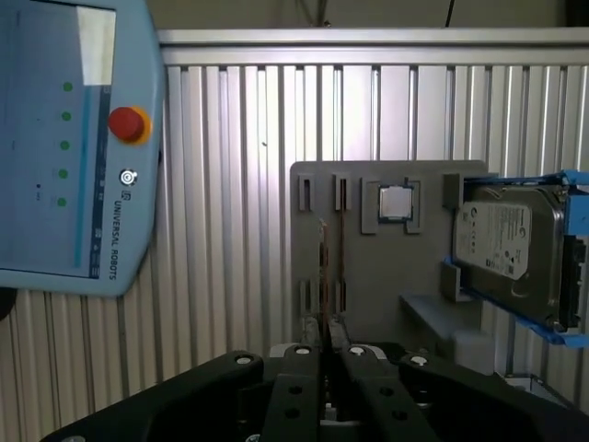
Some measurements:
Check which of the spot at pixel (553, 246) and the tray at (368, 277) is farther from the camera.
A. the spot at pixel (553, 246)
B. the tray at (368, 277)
B
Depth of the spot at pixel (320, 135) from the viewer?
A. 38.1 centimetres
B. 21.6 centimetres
A
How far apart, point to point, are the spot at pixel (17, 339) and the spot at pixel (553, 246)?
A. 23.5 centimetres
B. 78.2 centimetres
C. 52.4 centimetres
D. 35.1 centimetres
C
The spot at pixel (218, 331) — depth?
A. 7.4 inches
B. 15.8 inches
B
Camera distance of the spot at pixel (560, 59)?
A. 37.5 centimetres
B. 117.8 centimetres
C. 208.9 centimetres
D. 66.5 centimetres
A
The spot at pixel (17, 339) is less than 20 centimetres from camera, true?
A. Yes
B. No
B
